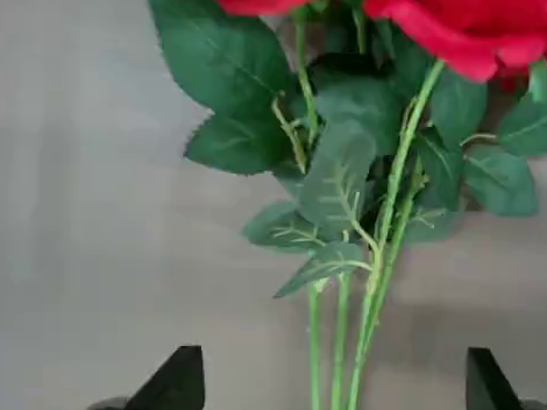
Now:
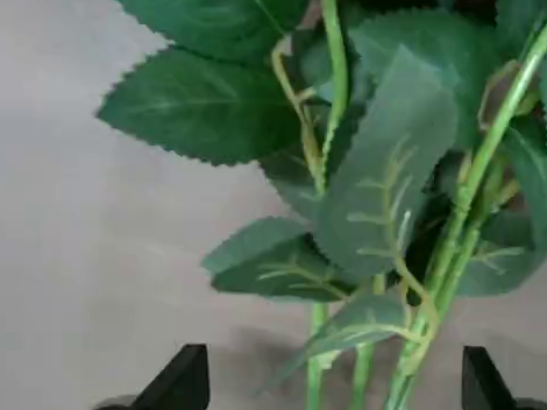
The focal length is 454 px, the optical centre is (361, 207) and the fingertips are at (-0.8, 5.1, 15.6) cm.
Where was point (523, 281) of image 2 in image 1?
[455, 233]
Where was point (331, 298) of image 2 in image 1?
[318, 246]
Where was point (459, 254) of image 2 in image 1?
[400, 216]
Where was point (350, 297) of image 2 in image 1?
[327, 242]
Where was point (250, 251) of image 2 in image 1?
[267, 220]
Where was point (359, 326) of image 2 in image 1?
[334, 262]
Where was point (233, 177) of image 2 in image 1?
[256, 180]
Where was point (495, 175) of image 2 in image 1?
[418, 164]
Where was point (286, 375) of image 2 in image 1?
[293, 294]
